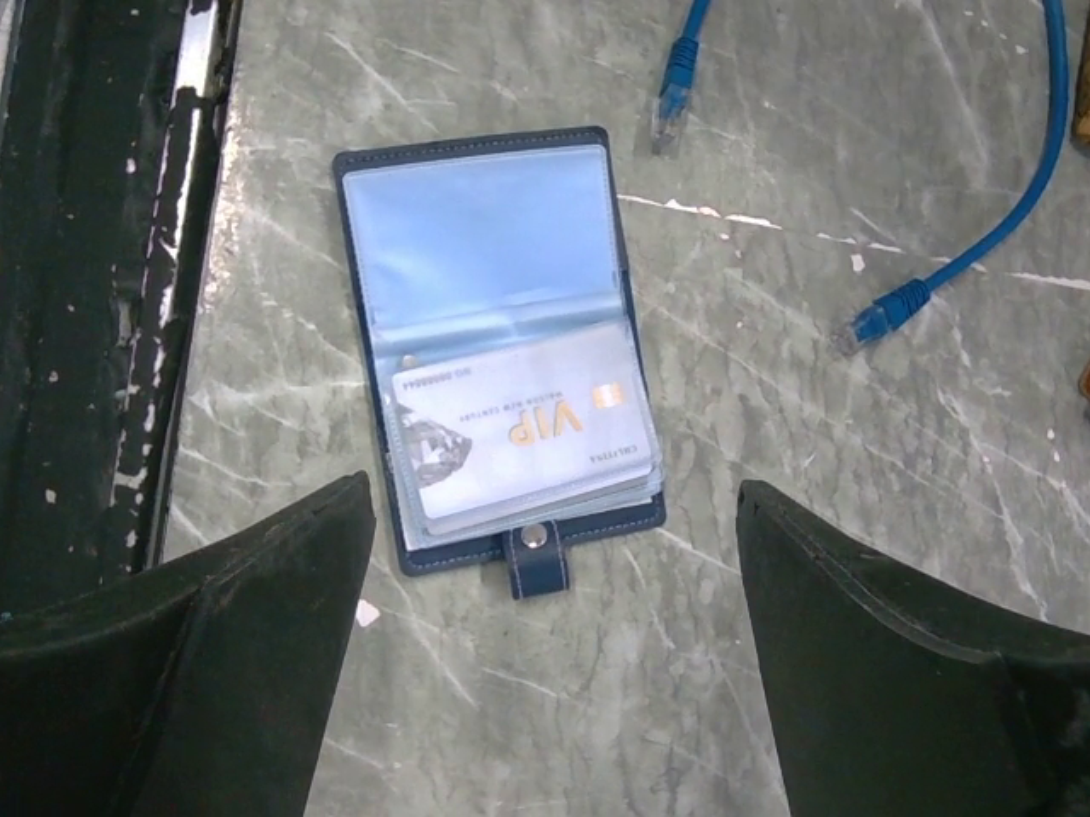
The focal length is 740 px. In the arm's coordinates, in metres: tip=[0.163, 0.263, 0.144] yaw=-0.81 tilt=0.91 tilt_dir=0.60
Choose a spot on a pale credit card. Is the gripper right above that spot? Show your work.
Pale credit card: at (522, 416)
Going straight down, the gripper lands at: (500, 464)
Gap right in the picture: about 0.007 m
Gap up in the picture: about 0.018 m
Picture right, in the arm's axes = (cos(yaw), sin(yaw)) = (cos(-0.81), sin(-0.81)) = (0.689, -0.724)
Picture up, in the arm's axes = (-sin(yaw), cos(yaw)) = (0.724, 0.689)
Move = gap right * picture right + gap up * picture up = 0.007 * (0.689, -0.724) + 0.018 * (0.724, 0.689) = (0.018, 0.007) m
Goal = tip + move = (0.163, 0.263) + (0.018, 0.007) = (0.181, 0.270) m
Distance to move = sqrt(0.018^2 + 0.007^2) = 0.019 m
Lined up (within 0.02 m)? 0.019 < 0.02, so yes
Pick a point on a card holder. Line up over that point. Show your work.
Card holder: at (482, 220)
Going straight down, the gripper lands at: (500, 464)
Gap right in the picture: about -0.007 m
Gap up in the picture: about 0.088 m
Picture right, in the arm's axes = (cos(yaw), sin(yaw)) = (cos(-0.81), sin(-0.81)) = (0.689, -0.724)
Picture up, in the arm's axes = (-sin(yaw), cos(yaw)) = (0.724, 0.689)
Move = gap right * picture right + gap up * picture up = -0.007 * (0.689, -0.724) + 0.088 * (0.724, 0.689) = (0.059, 0.066) m
Goal = tip + move = (0.163, 0.263) + (0.059, 0.066) = (0.222, 0.329) m
Distance to move = sqrt(0.059^2 + 0.066^2) = 0.089 m
Lined up before the move (within 0.02 m)? 0.089 >= 0.02, so no
